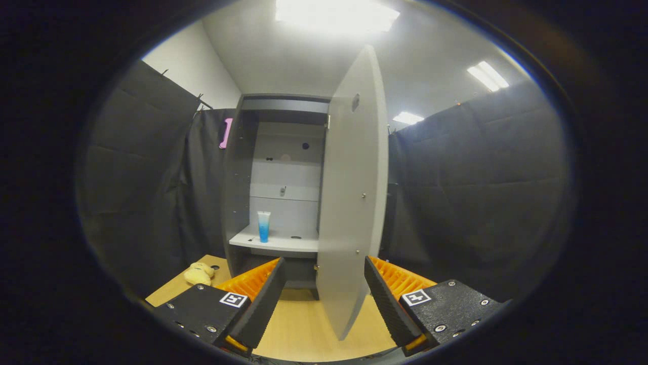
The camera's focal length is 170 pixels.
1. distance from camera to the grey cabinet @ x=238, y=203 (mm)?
607
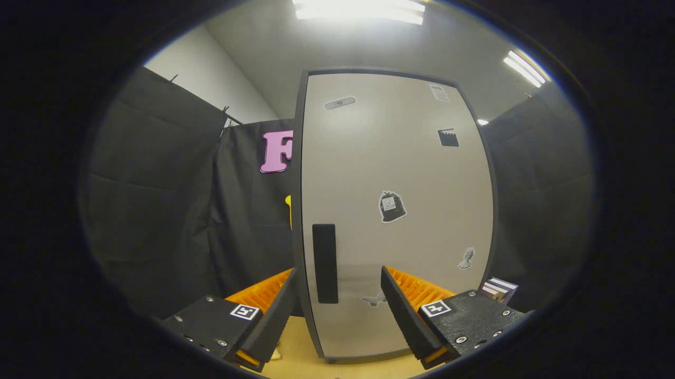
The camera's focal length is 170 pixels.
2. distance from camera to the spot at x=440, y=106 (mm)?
254
